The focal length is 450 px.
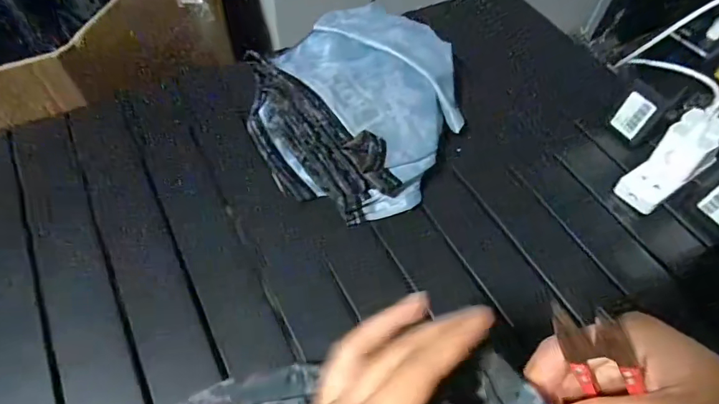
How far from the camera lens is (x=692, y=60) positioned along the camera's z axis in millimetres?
432

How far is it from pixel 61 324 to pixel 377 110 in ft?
1.141

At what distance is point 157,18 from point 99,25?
0.232 ft

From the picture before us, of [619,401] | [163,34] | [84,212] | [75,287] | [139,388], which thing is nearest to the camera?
[619,401]

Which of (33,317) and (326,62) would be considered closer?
(33,317)

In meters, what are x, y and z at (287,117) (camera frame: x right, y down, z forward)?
(-0.074, -0.087, 0.470)

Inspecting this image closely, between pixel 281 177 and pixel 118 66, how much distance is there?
0.249 m

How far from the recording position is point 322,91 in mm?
457

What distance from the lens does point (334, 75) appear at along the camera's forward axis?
0.475 m

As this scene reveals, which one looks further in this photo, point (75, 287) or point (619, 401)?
point (75, 287)

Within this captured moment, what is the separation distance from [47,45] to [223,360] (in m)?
0.450

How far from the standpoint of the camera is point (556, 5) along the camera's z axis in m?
1.125

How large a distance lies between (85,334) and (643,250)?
52.9 centimetres

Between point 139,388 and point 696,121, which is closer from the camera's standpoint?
point 139,388

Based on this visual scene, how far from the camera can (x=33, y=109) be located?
0.524m

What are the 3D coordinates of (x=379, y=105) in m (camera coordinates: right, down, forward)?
(0.020, -0.100, 0.473)

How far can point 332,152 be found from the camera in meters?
0.456

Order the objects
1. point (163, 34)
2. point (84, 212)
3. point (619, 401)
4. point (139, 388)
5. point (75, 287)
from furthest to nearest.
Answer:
point (163, 34) → point (84, 212) → point (75, 287) → point (139, 388) → point (619, 401)

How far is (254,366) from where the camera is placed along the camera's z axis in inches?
14.64

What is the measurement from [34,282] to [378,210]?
32.2cm

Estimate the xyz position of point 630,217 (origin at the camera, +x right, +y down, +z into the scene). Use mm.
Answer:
(281, 16, 467)

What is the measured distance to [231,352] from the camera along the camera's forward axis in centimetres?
38.1

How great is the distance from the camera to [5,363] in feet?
1.203
